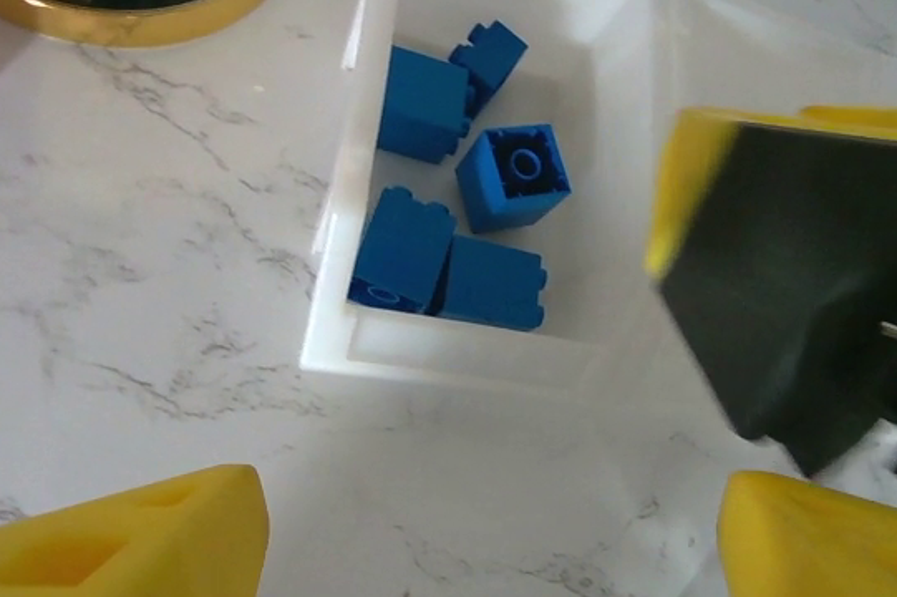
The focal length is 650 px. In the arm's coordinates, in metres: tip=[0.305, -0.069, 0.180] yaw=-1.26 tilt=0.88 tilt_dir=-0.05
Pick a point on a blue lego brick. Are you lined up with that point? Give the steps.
Blue lego brick: pixel (513, 173)
Spot straight below the gripper: (320, 493)
Error right in the image ≈ 0.059 m
Error up in the image ≈ 0.125 m
Image right, in the arm's axes = (cos(yaw), sin(yaw)) = (cos(-1.26), sin(-1.26)) = (0.306, -0.952)
Image up, in the arm's axes = (-sin(yaw), cos(yaw)) = (0.952, 0.306)
Move = error right × image right + error up × image up = 0.059 × (0.306, -0.952) + 0.125 × (0.952, 0.306) = (0.137, -0.018) m
New position = tip + move = (0.305, -0.069) + (0.137, -0.018) = (0.442, -0.087) m
Length of the move = √(0.137² + (-0.018)²) = 0.138 m
Lined up (within 0.02 m)? 0.138 ≥ 0.02, so no
